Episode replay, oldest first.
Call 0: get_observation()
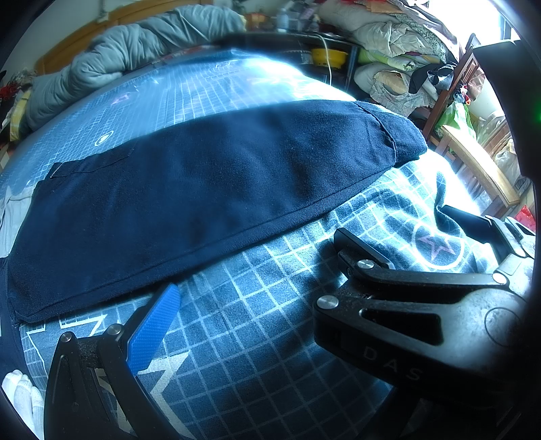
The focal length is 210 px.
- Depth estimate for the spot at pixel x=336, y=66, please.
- 38.5 inches
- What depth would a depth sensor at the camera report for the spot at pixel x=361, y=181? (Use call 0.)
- 5.8 inches
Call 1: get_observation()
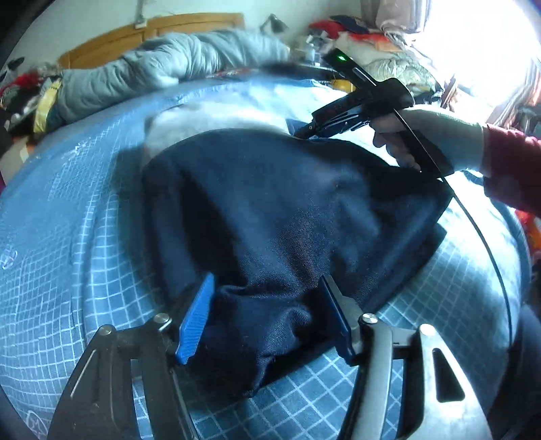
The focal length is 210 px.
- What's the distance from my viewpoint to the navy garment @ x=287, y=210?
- 5.1 inches
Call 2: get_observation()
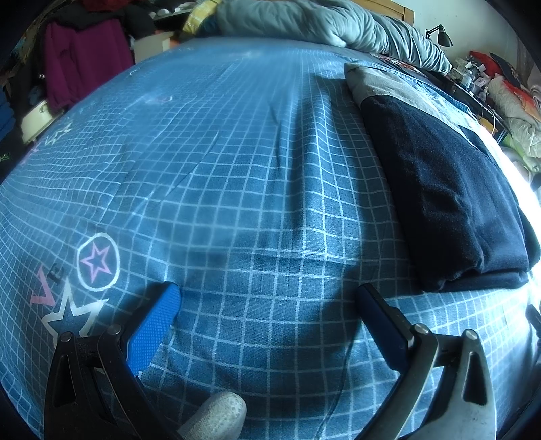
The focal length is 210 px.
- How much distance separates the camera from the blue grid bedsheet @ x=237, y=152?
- 6.7 inches
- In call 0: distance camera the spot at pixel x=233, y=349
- 3.6 inches
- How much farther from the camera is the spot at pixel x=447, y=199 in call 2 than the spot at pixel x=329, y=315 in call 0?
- 1.5 inches
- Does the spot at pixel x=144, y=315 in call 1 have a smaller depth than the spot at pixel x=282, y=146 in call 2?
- yes
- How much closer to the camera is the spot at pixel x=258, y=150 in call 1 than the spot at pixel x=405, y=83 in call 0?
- 20.6 inches
